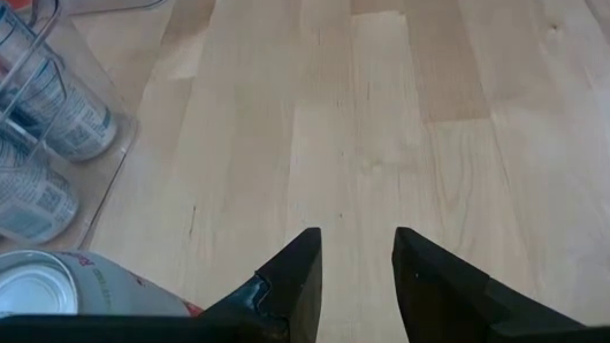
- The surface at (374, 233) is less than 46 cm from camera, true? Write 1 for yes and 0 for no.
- 1
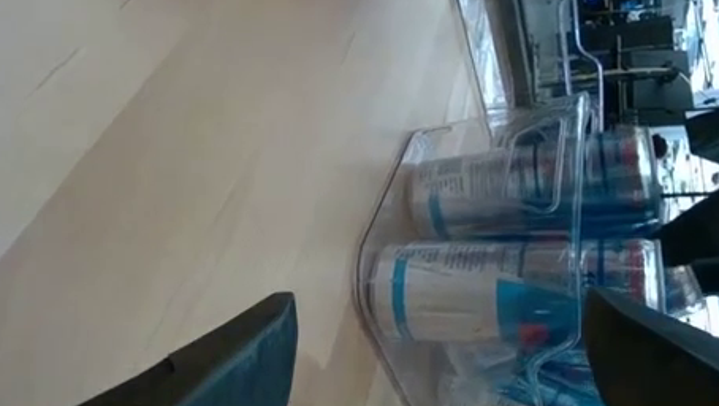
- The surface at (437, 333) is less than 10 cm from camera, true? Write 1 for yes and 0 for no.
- 0
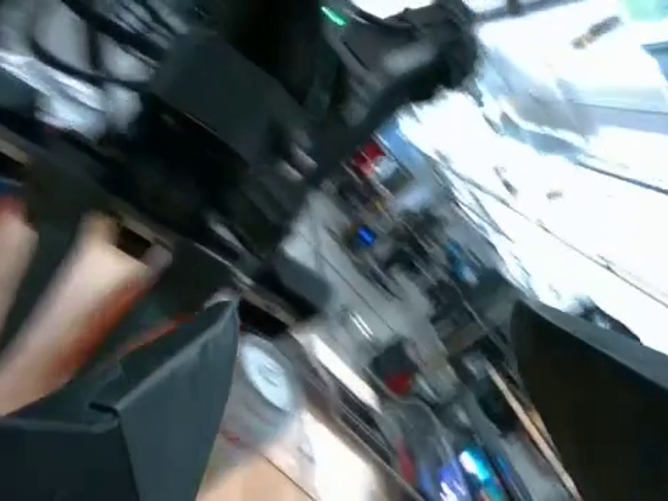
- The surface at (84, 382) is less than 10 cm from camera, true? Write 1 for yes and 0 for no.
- 1
